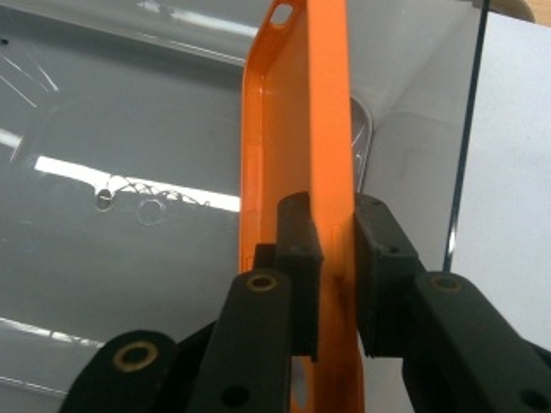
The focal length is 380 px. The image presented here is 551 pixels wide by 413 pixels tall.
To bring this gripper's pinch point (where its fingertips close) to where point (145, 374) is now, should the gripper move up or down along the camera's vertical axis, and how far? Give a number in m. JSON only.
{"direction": "down", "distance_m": 0.017}

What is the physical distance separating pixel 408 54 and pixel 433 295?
0.168m

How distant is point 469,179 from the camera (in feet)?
0.597

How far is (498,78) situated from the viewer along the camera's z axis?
194 millimetres

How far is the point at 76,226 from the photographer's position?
0.564 feet

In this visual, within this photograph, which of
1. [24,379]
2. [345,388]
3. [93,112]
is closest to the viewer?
[345,388]

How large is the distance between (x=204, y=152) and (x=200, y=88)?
33mm

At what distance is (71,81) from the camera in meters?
0.186

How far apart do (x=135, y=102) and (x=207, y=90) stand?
0.035 meters

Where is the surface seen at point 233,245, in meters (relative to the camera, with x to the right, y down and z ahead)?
(-0.019, 0.018, 0.172)

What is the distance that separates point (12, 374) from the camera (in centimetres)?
15.9

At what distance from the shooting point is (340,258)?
8.8cm

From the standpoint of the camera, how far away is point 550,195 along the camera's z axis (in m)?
0.182

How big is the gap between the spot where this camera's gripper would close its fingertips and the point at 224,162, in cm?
8.3

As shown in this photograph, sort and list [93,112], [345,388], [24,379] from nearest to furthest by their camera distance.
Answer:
[345,388], [24,379], [93,112]

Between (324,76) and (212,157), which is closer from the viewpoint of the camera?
(324,76)

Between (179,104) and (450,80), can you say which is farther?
(179,104)

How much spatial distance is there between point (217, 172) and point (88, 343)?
0.092 m

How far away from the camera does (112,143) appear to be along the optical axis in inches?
7.10

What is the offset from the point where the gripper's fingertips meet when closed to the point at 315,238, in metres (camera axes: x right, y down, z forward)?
(-0.005, 0.001, -0.030)

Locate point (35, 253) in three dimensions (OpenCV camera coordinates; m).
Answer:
(-0.105, 0.021, 0.169)

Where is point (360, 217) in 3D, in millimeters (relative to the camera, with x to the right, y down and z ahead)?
(20, 3, 88)

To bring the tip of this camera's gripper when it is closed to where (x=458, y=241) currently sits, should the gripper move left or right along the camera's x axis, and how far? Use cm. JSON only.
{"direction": "right", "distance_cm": 7.4}

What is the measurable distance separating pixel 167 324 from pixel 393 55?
0.567 ft

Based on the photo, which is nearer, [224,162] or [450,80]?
[450,80]

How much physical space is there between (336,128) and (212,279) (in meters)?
0.101

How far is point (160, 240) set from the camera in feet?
0.563
